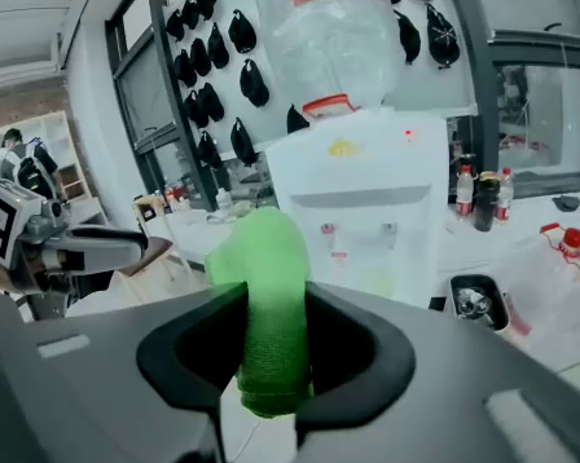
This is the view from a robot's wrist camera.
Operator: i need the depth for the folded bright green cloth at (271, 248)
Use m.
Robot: approximately 0.104 meters
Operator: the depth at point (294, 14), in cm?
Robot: approximately 19.9 centimeters
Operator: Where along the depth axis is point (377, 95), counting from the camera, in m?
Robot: approximately 0.269 meters
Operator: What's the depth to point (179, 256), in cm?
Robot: approximately 115.4 centimeters
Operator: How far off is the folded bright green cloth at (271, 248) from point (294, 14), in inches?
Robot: approximately 14.8 inches
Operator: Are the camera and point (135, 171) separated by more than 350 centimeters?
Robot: no
